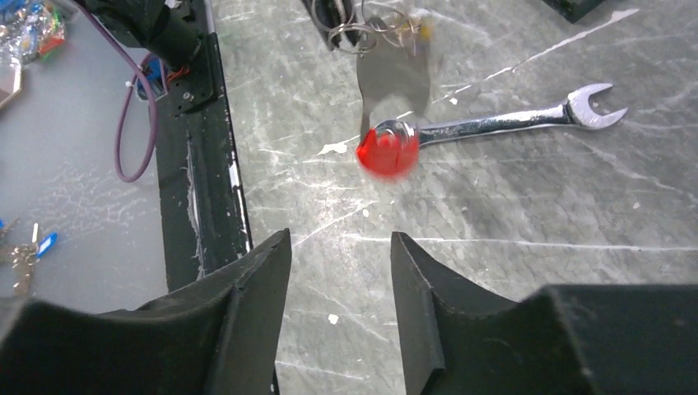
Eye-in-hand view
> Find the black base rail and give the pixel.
(193, 164)
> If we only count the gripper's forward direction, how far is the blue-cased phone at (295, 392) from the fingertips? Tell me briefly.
This photo doesn't show any blue-cased phone.
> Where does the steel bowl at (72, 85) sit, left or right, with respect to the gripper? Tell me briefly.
I don't see a steel bowl.
